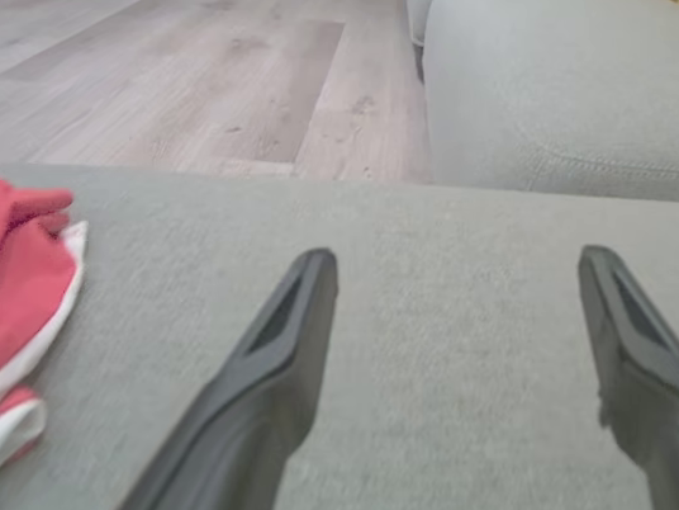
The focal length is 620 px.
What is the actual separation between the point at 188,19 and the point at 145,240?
78.74 inches

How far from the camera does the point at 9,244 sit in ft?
0.905

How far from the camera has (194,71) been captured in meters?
1.666

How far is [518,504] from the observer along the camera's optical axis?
18.1 cm

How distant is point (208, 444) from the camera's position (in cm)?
7.4

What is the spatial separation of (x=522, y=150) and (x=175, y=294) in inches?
15.57

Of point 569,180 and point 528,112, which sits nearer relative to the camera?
point 569,180

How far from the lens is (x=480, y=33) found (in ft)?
2.888

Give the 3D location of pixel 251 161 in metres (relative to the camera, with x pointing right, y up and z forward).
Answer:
(-0.163, 0.180, 1.229)

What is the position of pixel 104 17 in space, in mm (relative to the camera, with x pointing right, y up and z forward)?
(-727, 749, 2049)

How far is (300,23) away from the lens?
2.179 m

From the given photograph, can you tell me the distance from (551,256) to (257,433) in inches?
9.82

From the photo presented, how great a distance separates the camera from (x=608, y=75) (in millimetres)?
649

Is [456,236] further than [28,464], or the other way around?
[456,236]

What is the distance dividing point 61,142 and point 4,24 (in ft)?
2.933

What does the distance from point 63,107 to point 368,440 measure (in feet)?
4.556

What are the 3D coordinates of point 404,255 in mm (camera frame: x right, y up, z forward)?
(32, 0, 299)

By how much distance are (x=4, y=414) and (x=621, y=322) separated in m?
0.181

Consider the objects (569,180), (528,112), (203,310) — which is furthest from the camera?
(528,112)

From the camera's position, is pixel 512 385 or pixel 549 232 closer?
pixel 512 385

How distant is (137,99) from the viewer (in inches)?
57.91

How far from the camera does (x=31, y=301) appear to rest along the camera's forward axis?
0.255 m

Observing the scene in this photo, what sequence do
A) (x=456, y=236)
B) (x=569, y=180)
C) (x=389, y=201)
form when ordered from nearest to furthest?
(x=456, y=236) < (x=389, y=201) < (x=569, y=180)
